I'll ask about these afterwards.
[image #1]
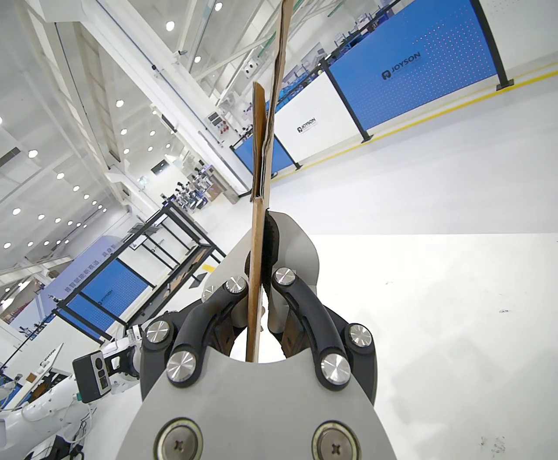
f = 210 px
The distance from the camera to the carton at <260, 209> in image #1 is 0.1 m.
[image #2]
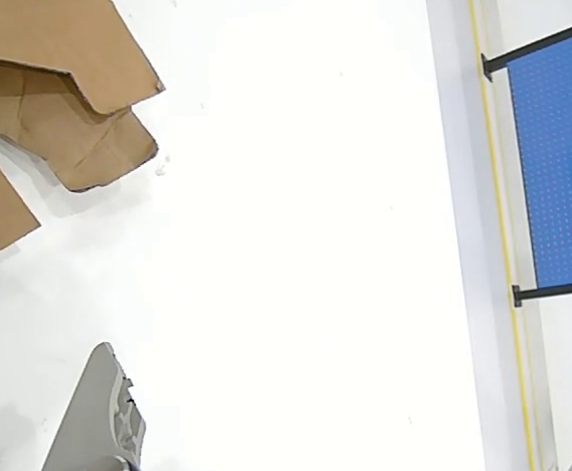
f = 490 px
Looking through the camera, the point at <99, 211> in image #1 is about 5.5 m away.
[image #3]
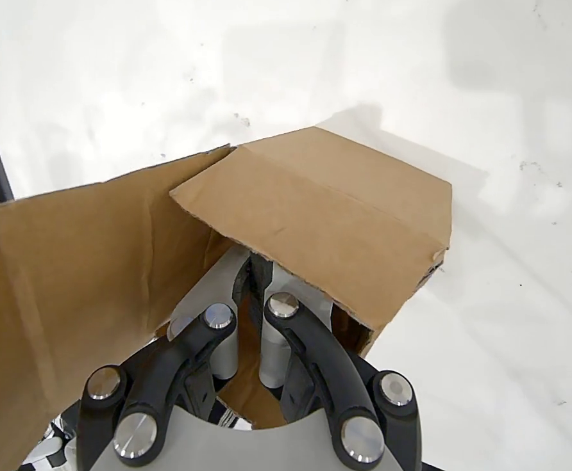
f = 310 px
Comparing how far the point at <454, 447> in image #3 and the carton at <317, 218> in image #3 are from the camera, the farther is the point at <454, 447> in image #3.
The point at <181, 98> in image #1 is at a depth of 3.4 m.
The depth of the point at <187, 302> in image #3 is 0.1 m.
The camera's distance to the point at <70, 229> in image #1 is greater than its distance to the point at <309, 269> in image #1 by 5.2 m.
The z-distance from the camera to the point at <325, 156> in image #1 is 3.4 m.
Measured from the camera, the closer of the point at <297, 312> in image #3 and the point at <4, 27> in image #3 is the point at <297, 312> in image #3.
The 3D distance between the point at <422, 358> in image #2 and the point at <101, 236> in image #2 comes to 0.3 m.
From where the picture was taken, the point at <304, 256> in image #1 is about 0.1 m away.
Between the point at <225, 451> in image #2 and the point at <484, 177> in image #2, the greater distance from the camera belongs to the point at <484, 177> in image #2.
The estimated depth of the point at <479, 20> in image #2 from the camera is 2.9 m.
